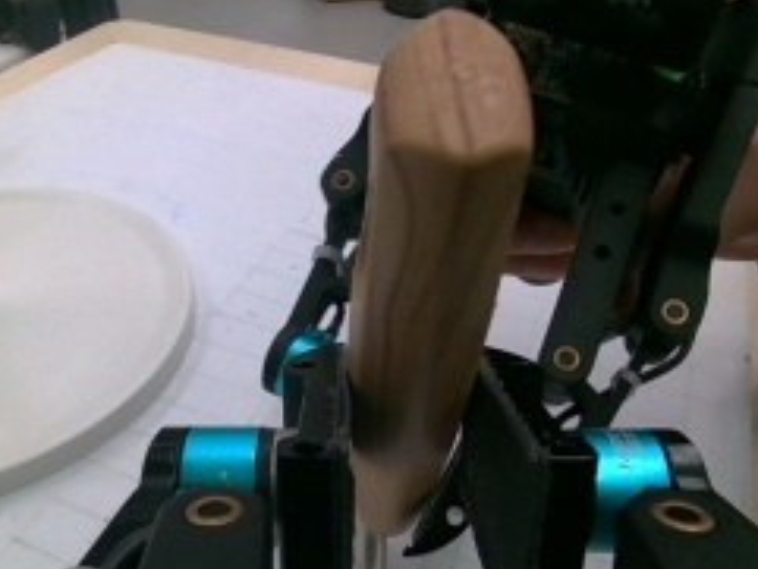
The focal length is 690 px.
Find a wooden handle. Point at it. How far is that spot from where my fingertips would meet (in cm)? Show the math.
Where the fingertips would meet: at (398, 416), depth: about 11.4 cm
Wooden handle: at (454, 127), depth: about 6.7 cm
Forward = object depth - fingertip depth = 6.7 - 11.4 = -4.7 cm
Right of the fingertips: about 0.2 cm
Down from the fingertips: about -3.1 cm
Total distance = sqrt(forward^2 + right^2 + down^2) = sqrt((-4.7)^2 + 0.2^2 + (-3.1)^2) = 5.6 cm
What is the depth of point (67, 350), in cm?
28.9
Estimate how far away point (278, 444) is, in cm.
8.1
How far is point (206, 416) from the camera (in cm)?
28.1
